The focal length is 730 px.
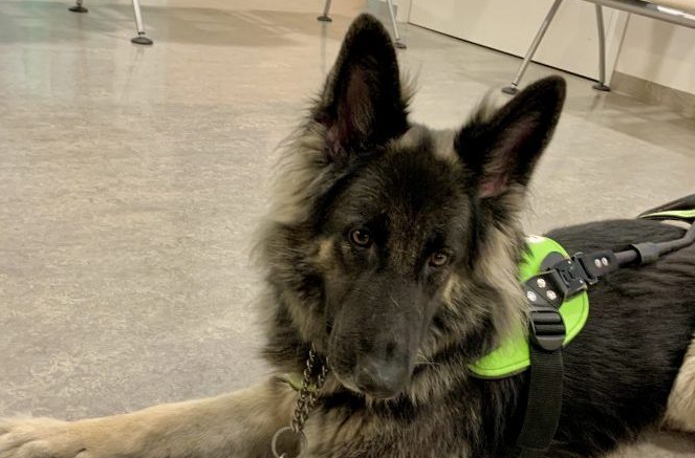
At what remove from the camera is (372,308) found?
4.78 feet

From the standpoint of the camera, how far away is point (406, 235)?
1.51 meters

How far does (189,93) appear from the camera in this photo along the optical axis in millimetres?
4601

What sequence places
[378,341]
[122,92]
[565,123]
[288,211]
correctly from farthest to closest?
[565,123], [122,92], [288,211], [378,341]

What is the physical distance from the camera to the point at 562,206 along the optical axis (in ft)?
12.0

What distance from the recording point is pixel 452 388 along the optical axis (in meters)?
1.67

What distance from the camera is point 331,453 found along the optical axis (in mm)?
1576

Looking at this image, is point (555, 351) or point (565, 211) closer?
point (555, 351)

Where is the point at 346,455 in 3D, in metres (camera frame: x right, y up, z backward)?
(0.00, -0.49, -1.56)

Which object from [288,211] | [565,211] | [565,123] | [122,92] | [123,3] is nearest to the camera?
[288,211]

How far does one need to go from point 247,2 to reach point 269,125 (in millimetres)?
4302

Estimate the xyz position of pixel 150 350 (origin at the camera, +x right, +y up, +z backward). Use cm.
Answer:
(-58, -36, -216)

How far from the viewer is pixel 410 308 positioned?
1484 mm

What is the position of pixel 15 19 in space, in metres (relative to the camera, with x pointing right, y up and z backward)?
(-2.50, 1.58, -5.70)

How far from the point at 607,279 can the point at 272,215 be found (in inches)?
35.3

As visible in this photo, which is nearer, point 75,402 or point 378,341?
point 378,341

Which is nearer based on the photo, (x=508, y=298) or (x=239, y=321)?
(x=508, y=298)

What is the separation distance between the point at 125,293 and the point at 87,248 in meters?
0.33

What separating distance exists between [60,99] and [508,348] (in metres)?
3.27

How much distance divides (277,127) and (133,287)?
1.95m

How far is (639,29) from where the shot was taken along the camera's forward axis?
6331 mm

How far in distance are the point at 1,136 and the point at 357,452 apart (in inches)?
105

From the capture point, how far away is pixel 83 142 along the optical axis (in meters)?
3.61
